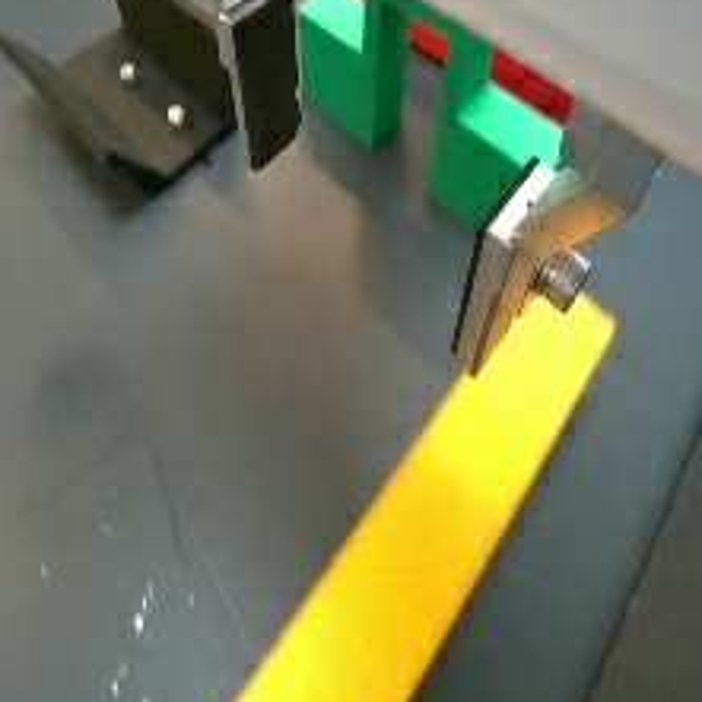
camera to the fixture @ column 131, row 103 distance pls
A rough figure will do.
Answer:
306 mm
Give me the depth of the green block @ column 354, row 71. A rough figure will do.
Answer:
278 mm
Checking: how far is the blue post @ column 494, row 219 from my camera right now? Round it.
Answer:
not in view
